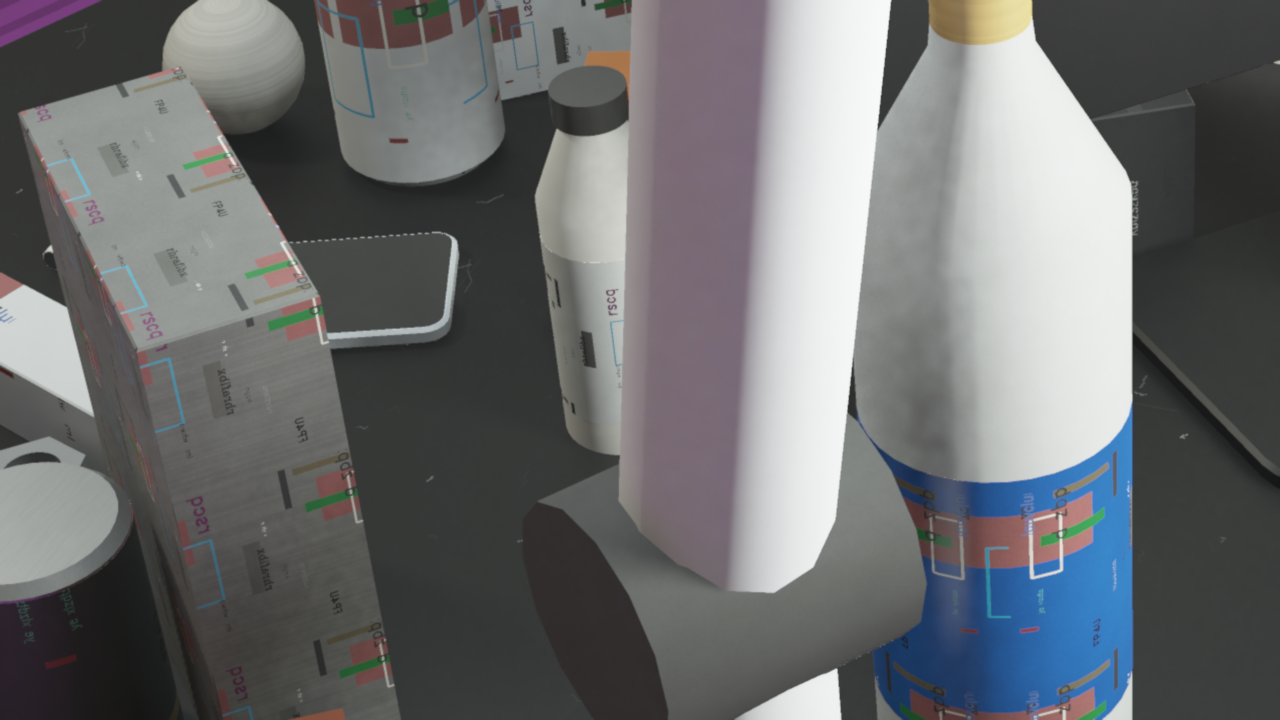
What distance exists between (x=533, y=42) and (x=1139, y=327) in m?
0.348

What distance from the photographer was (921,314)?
36.58 inches

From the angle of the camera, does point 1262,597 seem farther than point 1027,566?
Yes

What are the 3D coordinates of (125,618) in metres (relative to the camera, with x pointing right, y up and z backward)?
(-0.177, -0.089, -1.065)

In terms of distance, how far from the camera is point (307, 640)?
3.433ft

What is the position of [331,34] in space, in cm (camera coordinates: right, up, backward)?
(-13.8, 14.5, -137.8)

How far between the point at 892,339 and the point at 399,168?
503 millimetres

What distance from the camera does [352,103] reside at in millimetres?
1393

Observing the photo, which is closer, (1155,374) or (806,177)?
(806,177)

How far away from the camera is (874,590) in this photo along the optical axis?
885 millimetres

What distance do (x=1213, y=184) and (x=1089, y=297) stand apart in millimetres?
446

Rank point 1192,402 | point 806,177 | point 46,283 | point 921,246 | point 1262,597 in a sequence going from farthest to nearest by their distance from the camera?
point 46,283, point 1192,402, point 1262,597, point 921,246, point 806,177

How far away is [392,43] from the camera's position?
1.364 metres

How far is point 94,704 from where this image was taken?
1.070 meters

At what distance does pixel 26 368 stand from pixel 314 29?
339 millimetres

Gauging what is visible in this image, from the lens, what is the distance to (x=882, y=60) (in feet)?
2.458

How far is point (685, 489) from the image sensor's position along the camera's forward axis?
836 millimetres
